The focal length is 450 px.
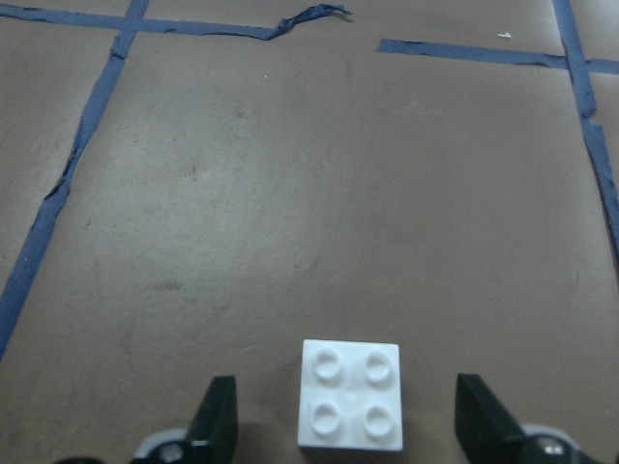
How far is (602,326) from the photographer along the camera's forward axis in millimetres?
172

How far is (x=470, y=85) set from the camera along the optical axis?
8.98 inches

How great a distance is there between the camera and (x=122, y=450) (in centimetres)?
15.1

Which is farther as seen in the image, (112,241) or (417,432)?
(112,241)

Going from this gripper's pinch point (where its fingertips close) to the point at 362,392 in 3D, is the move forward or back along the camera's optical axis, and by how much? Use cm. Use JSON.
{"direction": "back", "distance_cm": 1.9}

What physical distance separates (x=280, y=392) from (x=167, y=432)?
0.132 feet

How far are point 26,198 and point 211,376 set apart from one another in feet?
0.376

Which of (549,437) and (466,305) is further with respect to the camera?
(466,305)

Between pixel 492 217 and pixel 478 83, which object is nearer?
pixel 492 217

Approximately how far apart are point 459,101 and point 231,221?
0.127 metres

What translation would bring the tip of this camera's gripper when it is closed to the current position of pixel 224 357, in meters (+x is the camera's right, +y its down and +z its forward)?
(-0.044, -0.012, 0.005)

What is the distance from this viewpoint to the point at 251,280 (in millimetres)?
179

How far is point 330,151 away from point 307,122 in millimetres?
20

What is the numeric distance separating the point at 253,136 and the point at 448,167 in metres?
0.091

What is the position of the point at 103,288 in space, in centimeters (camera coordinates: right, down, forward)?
(-8.1, 2.2, 17.7)

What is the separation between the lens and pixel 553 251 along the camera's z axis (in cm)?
18.6

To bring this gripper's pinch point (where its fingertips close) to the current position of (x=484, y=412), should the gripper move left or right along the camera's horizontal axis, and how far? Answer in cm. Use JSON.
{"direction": "right", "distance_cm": 3.6}

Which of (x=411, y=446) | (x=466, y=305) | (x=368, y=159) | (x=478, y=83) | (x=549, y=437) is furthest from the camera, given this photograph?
(x=478, y=83)

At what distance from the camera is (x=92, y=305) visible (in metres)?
0.173

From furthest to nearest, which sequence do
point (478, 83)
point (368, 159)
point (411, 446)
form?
point (478, 83)
point (368, 159)
point (411, 446)

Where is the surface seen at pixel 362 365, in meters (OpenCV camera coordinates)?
(0.016, 0.043, 0.143)

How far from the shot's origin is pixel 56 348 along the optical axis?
0.544 ft

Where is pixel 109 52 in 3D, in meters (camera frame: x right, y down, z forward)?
(-0.106, -0.094, 0.235)

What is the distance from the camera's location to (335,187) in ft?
0.654

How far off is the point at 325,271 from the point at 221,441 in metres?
0.076

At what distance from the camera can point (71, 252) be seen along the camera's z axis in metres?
0.183

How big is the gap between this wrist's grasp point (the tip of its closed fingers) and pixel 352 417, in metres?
0.022
